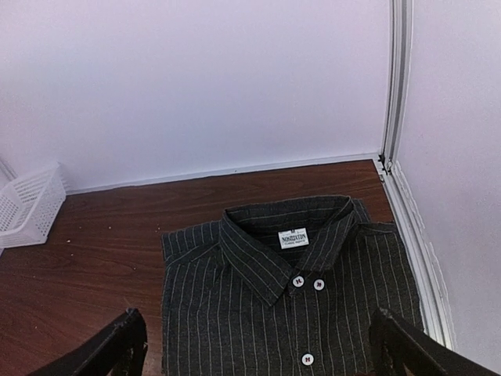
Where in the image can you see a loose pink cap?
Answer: not found
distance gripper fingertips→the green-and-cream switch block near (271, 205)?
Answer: not in this picture
